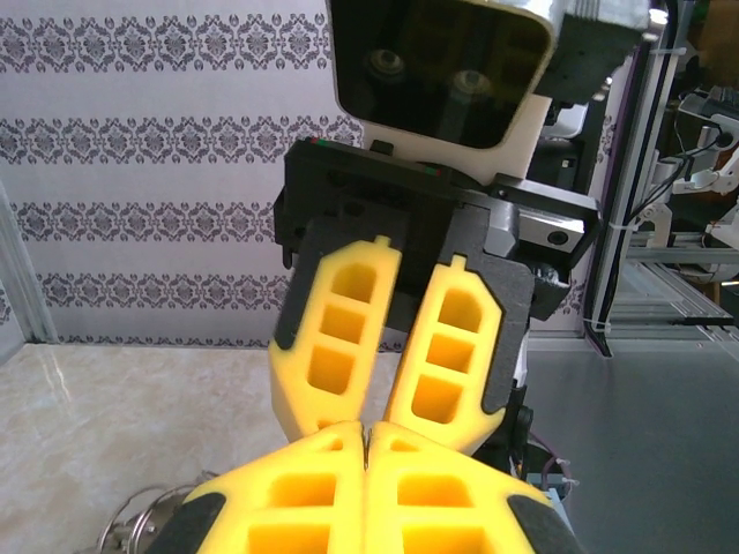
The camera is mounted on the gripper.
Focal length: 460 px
**From the camera's point of view, how much farther is point (641, 109) than point (460, 60)?**
Point (641, 109) is farther by 52.9 cm.

**point (489, 165) or point (59, 97) nearer to camera**
The nearer one is point (489, 165).

**Point (626, 403) is how far from the camera?**
About 64.7 cm.

**Point (639, 130) closer than 140 cm to the lens? Write 1 for yes and 0 for no.**
1

**how far is point (59, 97) from point (641, 109) in real life**
That's roughly 85.2 cm.

**From this vantage point, how far off is point (203, 223)?**
76.1 cm or so.

**Find the distance between point (203, 223) and point (489, 165).**
Straight line: 69.3 cm.

